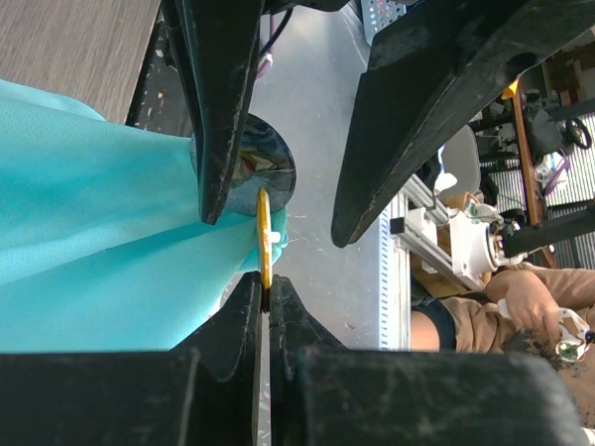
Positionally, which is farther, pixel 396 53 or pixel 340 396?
pixel 396 53

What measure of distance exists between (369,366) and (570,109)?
484.6cm

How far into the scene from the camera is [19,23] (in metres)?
0.301

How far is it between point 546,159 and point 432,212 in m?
2.419

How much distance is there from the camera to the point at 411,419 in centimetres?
3.1

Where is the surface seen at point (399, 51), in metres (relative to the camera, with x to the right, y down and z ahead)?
(0.030, -0.052, 0.131)

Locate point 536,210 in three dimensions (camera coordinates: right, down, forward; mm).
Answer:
(1406, -73, 2607)

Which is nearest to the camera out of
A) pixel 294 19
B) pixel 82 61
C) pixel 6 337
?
pixel 6 337

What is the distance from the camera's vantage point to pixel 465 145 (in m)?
1.503

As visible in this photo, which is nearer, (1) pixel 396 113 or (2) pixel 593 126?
(1) pixel 396 113

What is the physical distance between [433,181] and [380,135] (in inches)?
46.40

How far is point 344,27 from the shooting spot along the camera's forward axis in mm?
775

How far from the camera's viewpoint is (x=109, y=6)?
1.214ft

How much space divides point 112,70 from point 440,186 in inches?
43.78

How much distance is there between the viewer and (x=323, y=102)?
0.659 metres

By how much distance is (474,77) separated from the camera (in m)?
0.110

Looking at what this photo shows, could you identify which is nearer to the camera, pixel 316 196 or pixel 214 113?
pixel 214 113

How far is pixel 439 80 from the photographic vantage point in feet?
0.366

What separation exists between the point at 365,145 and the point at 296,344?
0.082 m

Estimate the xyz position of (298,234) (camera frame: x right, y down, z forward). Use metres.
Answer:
(0.001, 0.014, 0.543)

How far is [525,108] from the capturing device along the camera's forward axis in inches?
114.76

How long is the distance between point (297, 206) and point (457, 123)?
428 mm

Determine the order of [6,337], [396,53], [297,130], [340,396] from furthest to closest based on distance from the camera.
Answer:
[297,130]
[6,337]
[396,53]
[340,396]
